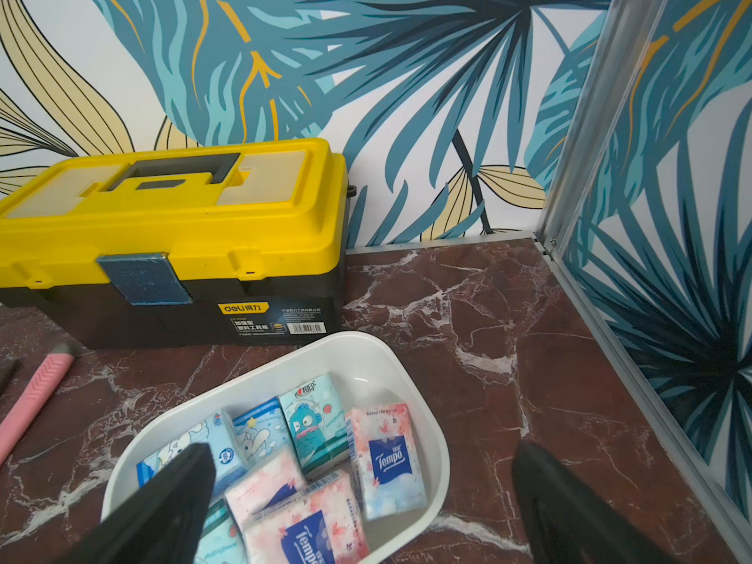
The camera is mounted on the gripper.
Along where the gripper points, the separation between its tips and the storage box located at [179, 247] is 19.6 cm.
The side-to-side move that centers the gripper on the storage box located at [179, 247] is 16.2 cm left.
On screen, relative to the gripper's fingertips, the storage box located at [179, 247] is higher.
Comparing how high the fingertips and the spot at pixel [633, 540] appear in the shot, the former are higher.
